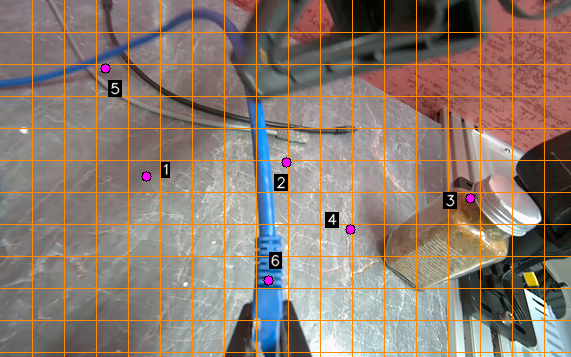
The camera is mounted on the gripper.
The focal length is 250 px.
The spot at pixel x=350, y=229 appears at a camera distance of 28 centimeters.
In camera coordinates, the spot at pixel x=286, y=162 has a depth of 31 centimeters.
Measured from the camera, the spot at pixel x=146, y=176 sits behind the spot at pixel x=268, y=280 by 15 centimeters.
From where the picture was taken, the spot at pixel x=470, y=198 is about 21 centimeters away.
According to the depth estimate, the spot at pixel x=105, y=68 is 29 centimeters from the camera.
